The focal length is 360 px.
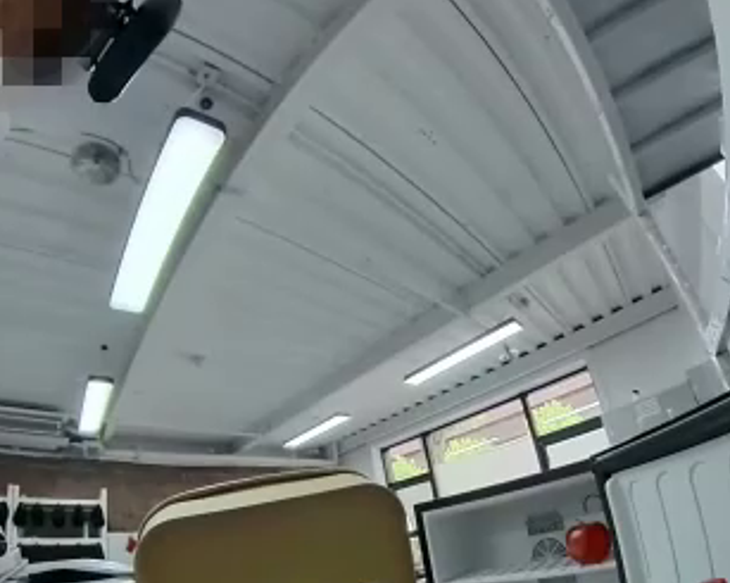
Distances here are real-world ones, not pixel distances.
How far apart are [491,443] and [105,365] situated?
421.1 centimetres

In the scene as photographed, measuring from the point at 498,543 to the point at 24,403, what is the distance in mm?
4431

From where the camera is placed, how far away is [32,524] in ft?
7.321

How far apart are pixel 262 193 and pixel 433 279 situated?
4.636 ft

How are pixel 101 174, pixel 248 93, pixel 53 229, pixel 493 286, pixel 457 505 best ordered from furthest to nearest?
pixel 493 286 → pixel 53 229 → pixel 248 93 → pixel 101 174 → pixel 457 505

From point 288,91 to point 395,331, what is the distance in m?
2.266

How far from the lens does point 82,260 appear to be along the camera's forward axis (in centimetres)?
193.0

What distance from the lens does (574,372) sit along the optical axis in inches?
145.26

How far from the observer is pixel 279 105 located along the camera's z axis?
1.404m

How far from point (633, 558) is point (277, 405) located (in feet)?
13.680

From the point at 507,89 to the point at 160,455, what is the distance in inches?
188.54

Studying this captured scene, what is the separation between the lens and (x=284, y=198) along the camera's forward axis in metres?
2.010

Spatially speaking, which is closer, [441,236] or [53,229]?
[53,229]

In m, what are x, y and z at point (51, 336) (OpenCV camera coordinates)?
(-2.439, 0.185, 2.301)

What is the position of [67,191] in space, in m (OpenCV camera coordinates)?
(-1.490, -0.611, 1.605)

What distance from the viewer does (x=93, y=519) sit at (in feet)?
8.828

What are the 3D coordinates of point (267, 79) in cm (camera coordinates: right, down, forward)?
(-39.6, -91.5, 150.6)

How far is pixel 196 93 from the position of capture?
4.789 feet

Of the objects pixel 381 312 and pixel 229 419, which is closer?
pixel 381 312

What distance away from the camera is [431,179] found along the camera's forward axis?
208.3cm

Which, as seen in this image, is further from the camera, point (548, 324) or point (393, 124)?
point (548, 324)

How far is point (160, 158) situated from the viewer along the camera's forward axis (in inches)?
50.41

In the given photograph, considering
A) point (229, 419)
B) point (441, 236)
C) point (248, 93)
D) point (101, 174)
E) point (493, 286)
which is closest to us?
point (101, 174)
